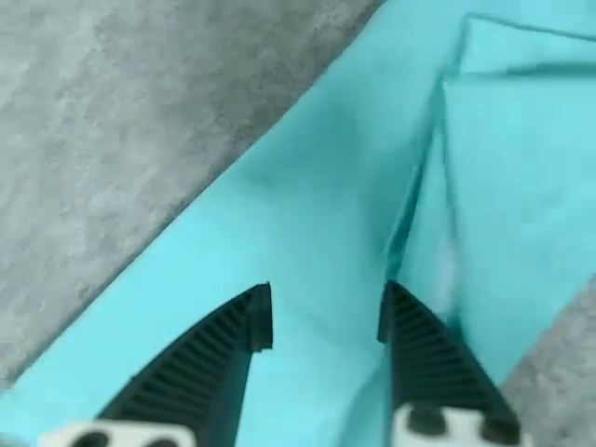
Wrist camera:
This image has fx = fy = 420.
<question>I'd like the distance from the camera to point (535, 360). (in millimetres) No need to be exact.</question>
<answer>181 mm from the camera.</answer>
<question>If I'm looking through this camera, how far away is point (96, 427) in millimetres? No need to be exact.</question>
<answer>Around 71 mm.</answer>
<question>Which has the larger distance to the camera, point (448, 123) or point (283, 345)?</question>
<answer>I think point (283, 345).</answer>
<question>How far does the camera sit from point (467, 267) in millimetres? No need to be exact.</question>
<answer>About 174 mm from the camera.</answer>
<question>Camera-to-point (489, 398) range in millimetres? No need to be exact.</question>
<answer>Roughly 81 mm from the viewpoint.</answer>
